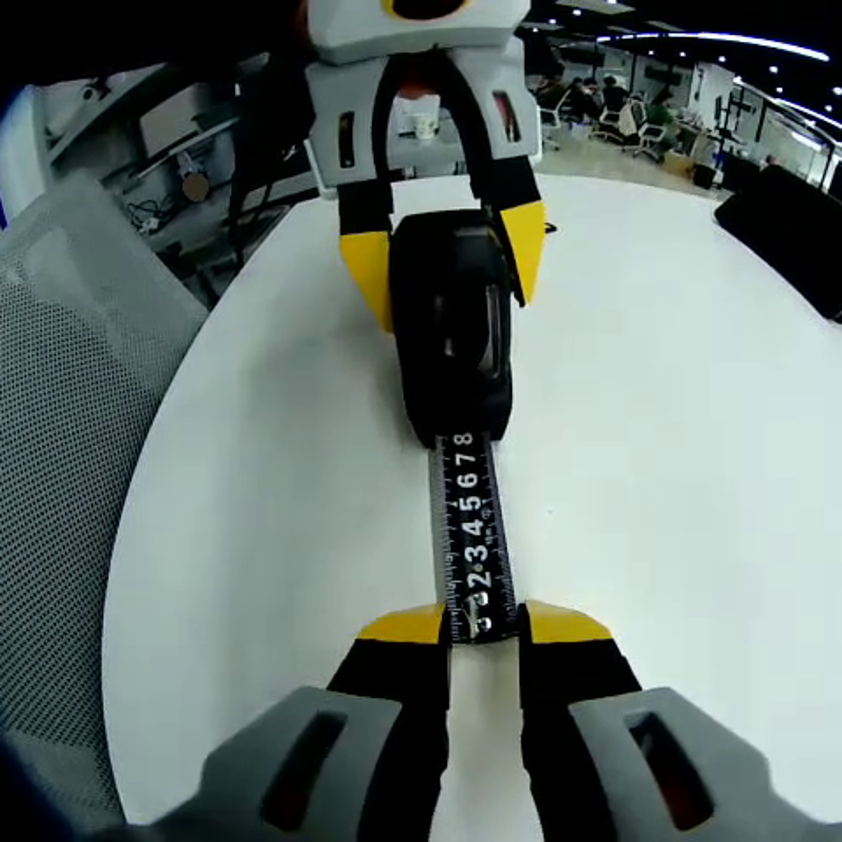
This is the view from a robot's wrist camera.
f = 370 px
Q: For a two-finger grasp, how wide is the black tape measure near (x=481, y=604)?
A: 2.3 cm
